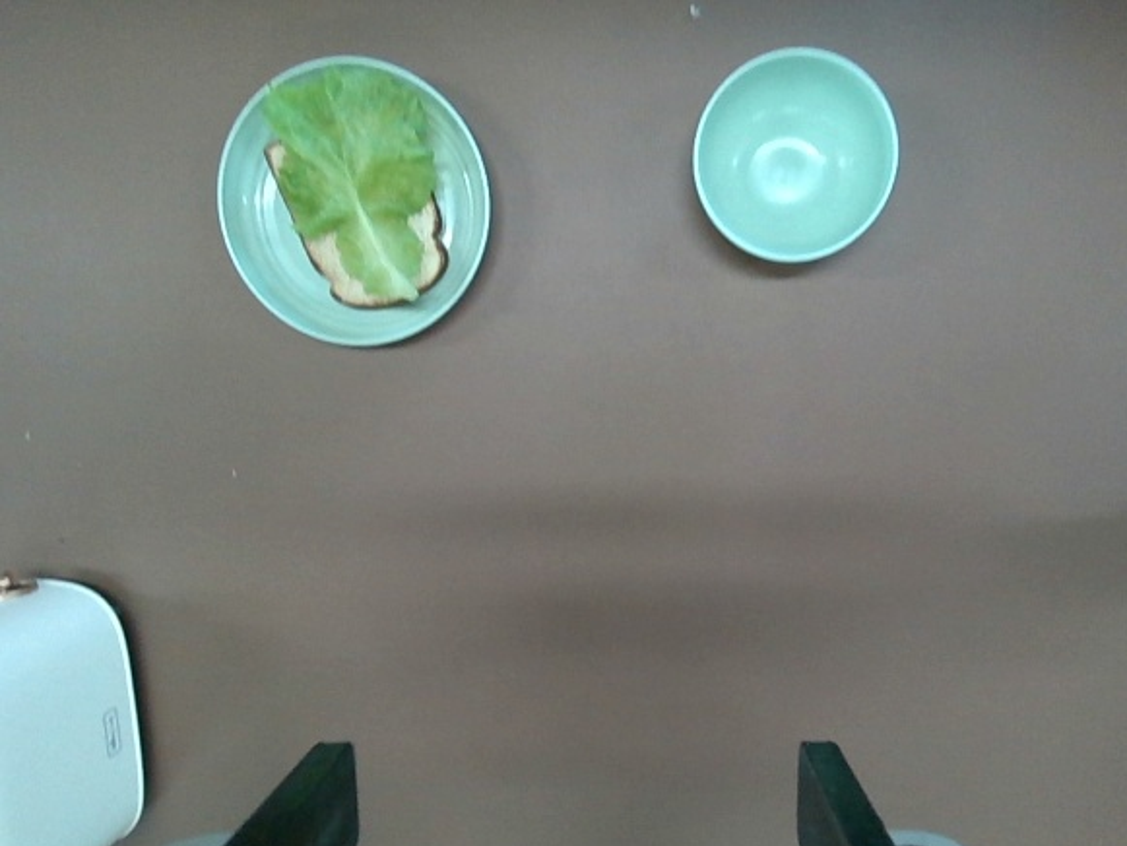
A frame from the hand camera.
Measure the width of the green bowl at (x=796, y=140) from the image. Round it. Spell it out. Fourteen centimetres
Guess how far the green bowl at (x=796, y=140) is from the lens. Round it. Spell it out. Fifty-three centimetres
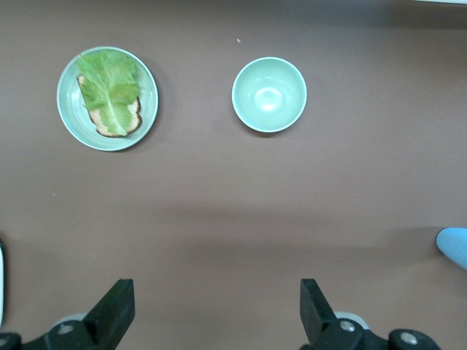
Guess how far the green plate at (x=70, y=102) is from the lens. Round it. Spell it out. Fifty-six centimetres
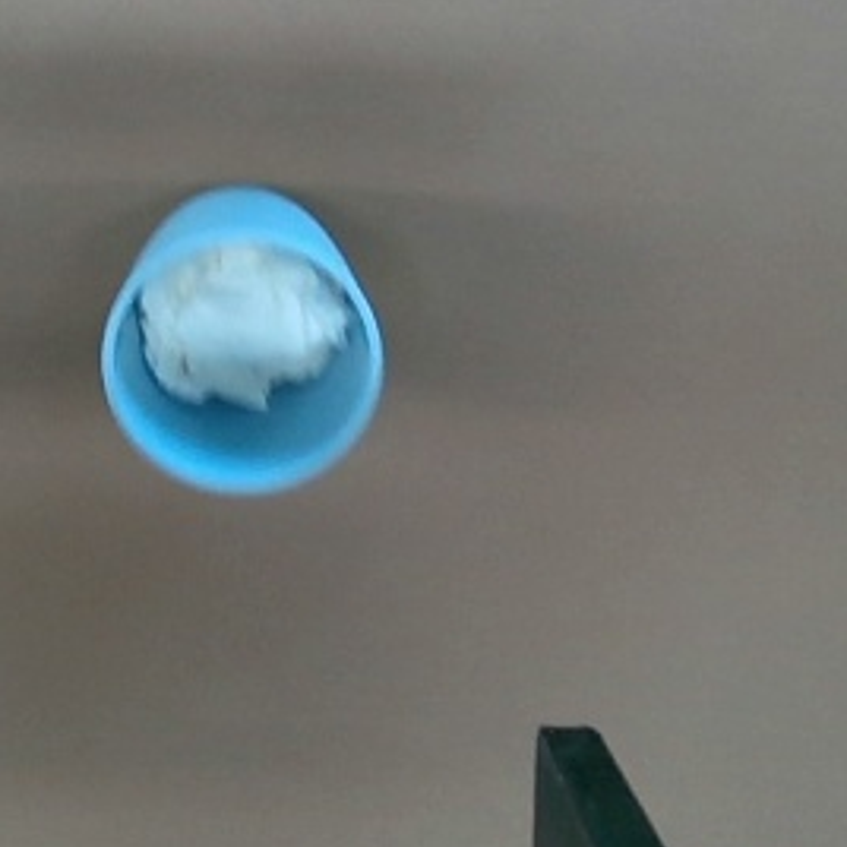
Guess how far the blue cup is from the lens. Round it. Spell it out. Thirty-eight centimetres
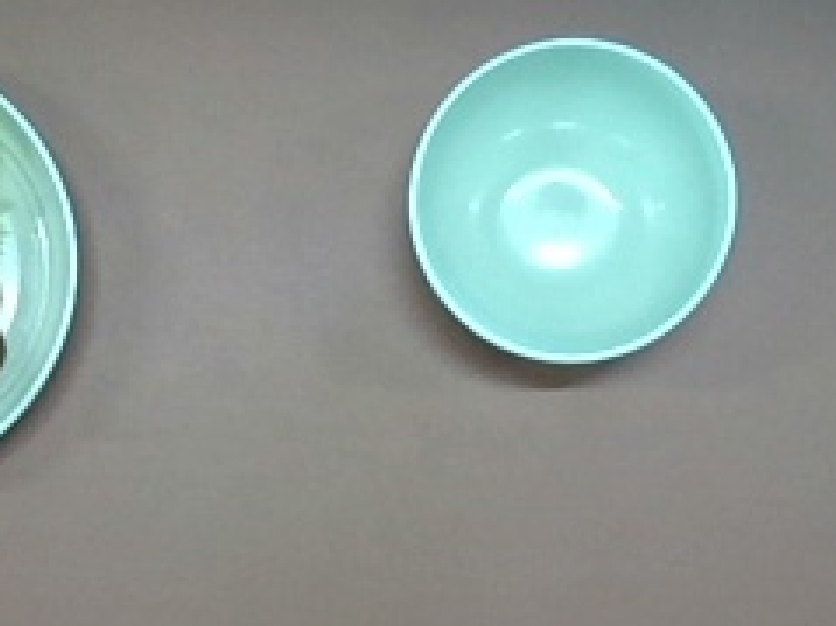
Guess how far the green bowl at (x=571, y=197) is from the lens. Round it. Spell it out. Sixty centimetres
